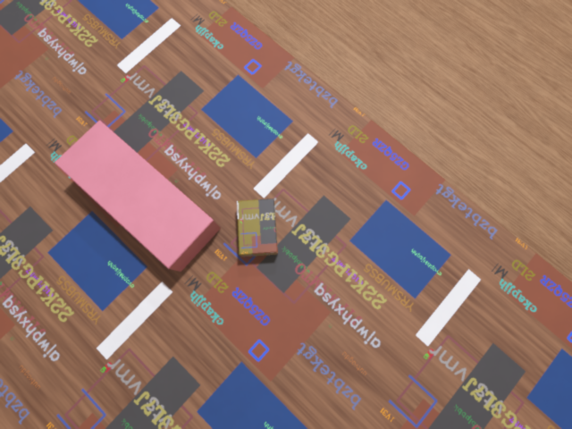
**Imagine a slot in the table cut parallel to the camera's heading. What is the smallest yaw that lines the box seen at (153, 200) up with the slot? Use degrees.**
49

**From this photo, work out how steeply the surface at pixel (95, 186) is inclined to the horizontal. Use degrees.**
0

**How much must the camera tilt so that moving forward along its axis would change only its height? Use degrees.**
13

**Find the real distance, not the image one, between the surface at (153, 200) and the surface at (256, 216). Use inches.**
4

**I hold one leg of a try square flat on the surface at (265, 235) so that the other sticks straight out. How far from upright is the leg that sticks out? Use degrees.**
0

